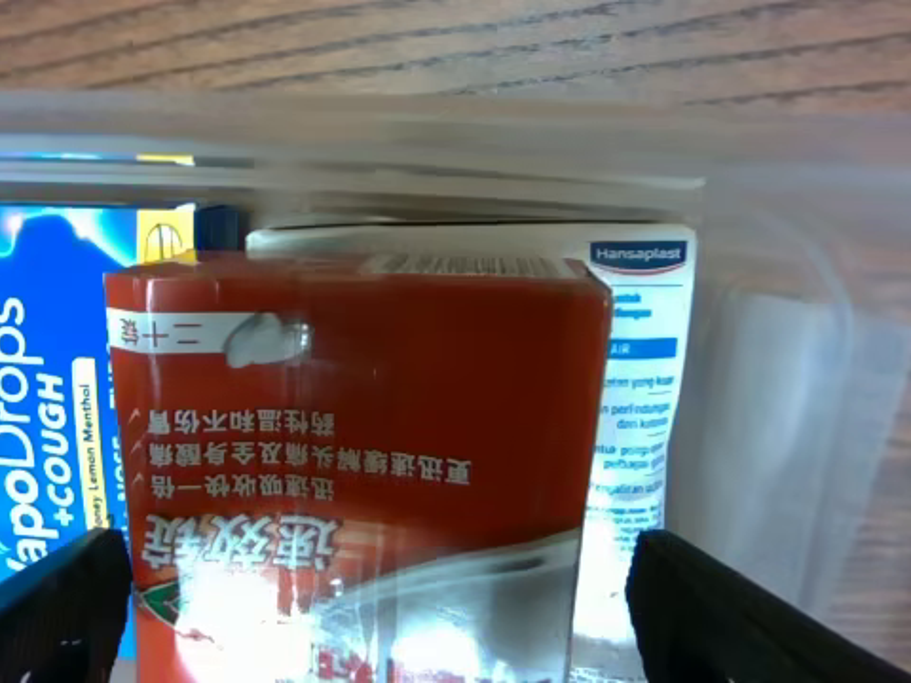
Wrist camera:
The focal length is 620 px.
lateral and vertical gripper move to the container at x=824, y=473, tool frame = right 4.4 inches, down 0.9 inches
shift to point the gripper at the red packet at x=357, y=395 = left 0.1 inches, up 1.2 inches
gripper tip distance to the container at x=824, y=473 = 5.0 inches
